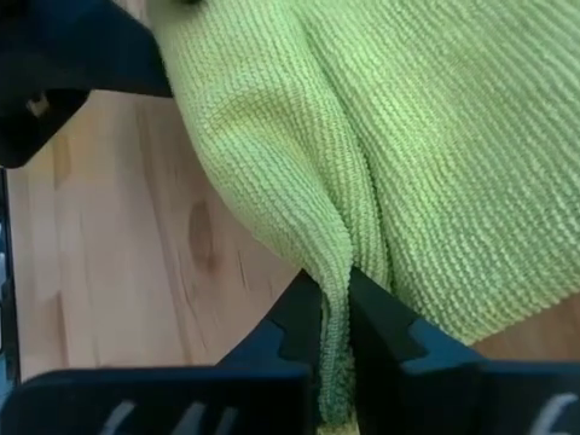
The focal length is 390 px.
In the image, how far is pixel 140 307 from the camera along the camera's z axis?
0.205 metres

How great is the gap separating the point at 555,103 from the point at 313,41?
0.230 ft

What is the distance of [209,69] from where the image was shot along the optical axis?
124 millimetres

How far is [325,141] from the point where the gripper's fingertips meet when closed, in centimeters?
4.0

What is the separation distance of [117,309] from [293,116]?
0.166 m

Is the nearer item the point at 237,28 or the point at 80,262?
the point at 237,28

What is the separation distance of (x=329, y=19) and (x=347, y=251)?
7.4 centimetres

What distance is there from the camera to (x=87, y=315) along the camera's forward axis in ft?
0.799

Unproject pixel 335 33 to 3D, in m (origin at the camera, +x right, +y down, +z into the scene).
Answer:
(0.014, -0.057, 0.121)

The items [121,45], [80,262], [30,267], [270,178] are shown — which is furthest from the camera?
[30,267]

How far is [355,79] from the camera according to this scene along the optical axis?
116mm

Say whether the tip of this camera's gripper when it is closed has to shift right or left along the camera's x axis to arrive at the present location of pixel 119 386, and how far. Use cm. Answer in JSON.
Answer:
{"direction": "left", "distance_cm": 2.7}

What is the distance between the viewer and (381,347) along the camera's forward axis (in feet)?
0.220

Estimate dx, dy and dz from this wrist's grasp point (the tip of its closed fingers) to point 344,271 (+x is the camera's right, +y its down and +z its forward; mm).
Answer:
(2, -6, -13)

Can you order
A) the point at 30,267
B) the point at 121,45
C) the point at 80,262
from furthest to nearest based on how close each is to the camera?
the point at 30,267
the point at 80,262
the point at 121,45

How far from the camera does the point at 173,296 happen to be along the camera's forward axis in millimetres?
187

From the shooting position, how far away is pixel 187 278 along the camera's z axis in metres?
0.181

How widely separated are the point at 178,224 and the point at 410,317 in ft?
0.452

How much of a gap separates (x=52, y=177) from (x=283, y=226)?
0.868 ft

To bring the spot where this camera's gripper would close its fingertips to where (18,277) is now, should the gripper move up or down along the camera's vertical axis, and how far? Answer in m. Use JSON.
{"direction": "down", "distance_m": 0.030}

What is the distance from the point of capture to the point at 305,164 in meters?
0.110

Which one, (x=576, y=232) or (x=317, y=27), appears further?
(x=317, y=27)

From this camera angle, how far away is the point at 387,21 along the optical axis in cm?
11.7

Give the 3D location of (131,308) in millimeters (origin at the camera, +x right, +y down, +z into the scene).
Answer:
(-85, 49, 211)

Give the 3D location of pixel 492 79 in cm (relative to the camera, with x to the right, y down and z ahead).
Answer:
(5.1, -3.5, 9.8)

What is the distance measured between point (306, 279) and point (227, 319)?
0.253 ft

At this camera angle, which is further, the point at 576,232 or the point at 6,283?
the point at 6,283
